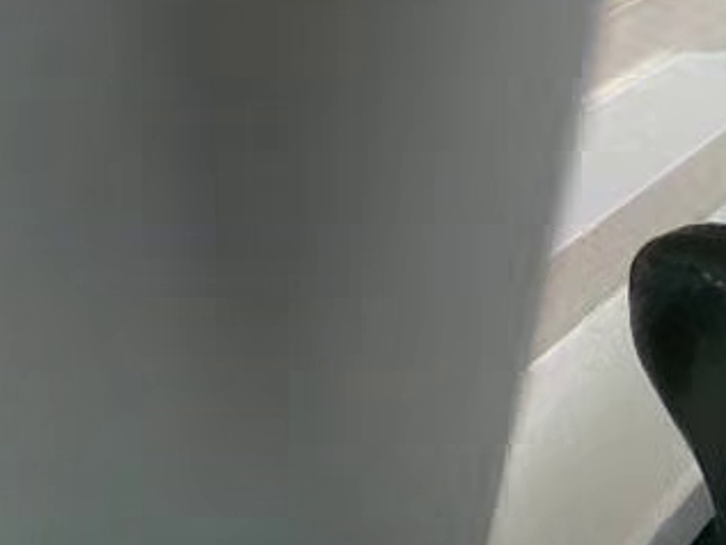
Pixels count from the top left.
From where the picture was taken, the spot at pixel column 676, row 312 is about 90 mm away.
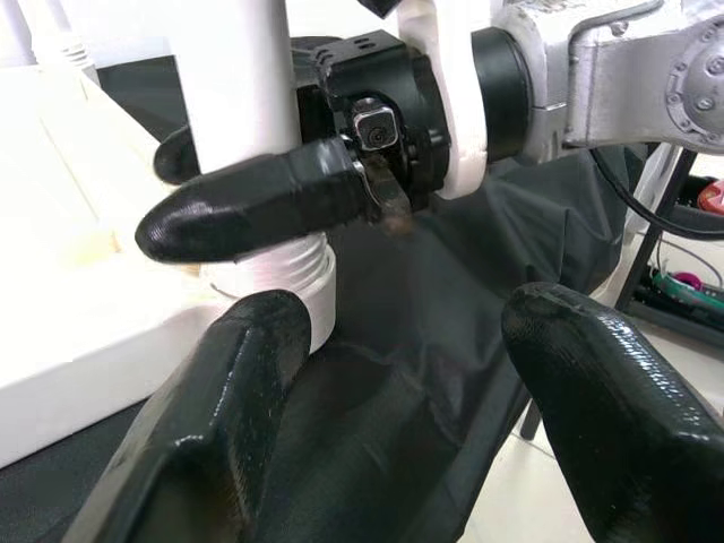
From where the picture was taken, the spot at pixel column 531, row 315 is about 87 mm away.
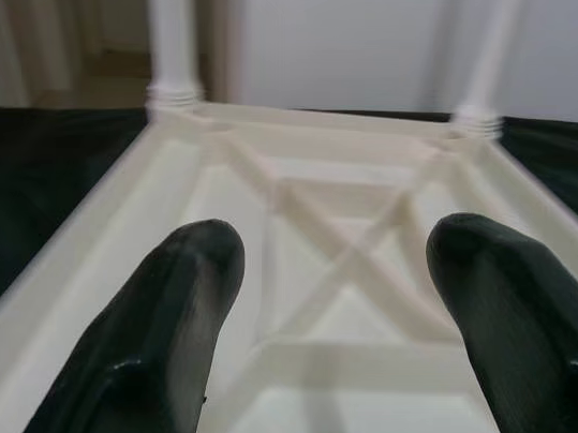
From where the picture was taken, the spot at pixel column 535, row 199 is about 342 mm away.
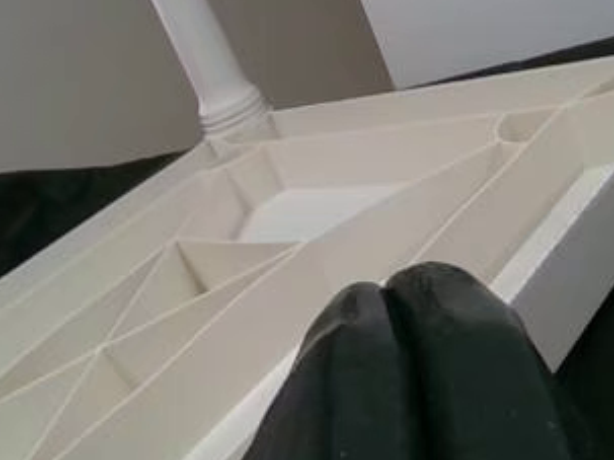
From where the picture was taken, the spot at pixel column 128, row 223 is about 491 mm away.
